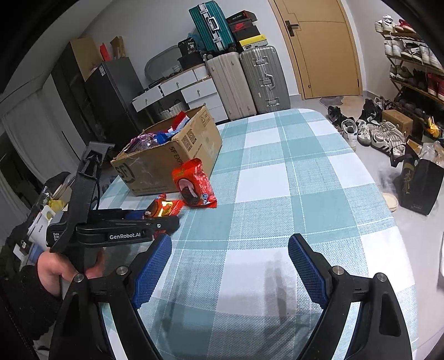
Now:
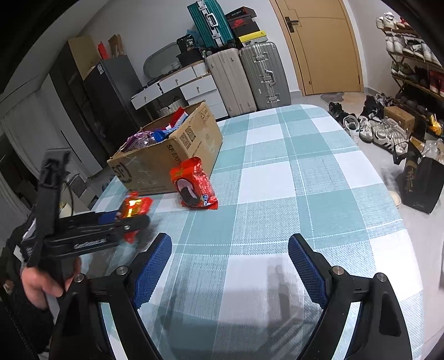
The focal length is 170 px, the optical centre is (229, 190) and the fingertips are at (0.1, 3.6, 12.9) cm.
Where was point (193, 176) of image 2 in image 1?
[194, 176]
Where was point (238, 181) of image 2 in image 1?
[236, 182]
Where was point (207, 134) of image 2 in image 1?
[207, 137]
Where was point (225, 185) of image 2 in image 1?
[224, 185]
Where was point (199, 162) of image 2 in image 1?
[199, 163]
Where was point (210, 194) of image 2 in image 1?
[209, 193]
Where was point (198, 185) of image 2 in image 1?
[198, 185]
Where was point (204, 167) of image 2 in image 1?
[204, 168]
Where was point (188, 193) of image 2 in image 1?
[189, 193]
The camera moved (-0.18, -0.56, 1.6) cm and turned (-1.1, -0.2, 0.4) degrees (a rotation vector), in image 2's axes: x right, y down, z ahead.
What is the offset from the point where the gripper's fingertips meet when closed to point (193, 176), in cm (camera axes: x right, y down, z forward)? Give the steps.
Same point in image 1: (194, 176)
Lens distortion: small
Corrected for the turn = (194, 176) rotated by (1.1, 0.2, -0.4) degrees = (194, 173)
Parallax in y = 173 - 176 = -3 px, too small to triangulate
Depth by eye ~ 24.0 cm
Right of the camera = (x - centre x) * depth / focal length = (193 - 229) * 24.0 / 170 = -5.1 cm
Down from the camera = (y - centre y) * depth / focal length = (176 - 190) * 24.0 / 170 = -2.0 cm
From the fingertips = (right, down, depth) - fingertips = (-5.1, -2.0, 24.0) - (0.1, 3.6, 12.9) = (-5.2, -5.6, 11.1) cm
Would closing now pinch that exact spot? no
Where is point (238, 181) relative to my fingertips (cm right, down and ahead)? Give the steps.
Same point in image 1: (236, 182)
Lens distortion: small
Corrected for the turn = (236, 182) rotated by (1.1, 0.2, -0.4) degrees = (237, 179)
Parallax in y = 179 - 181 = -2 px, too small to triangulate
Depth by eye ~ 29.6 cm
Right of the camera = (x - centre x) * depth / focal length = (238 - 229) * 29.6 / 170 = 1.6 cm
Down from the camera = (y - centre y) * depth / focal length = (181 - 190) * 29.6 / 170 = -1.6 cm
From the fingertips = (right, down, depth) - fingertips = (1.6, -1.6, 29.6) - (0.1, 3.6, 12.9) = (1.5, -5.2, 16.7) cm
Would closing now pinch that exact spot? no
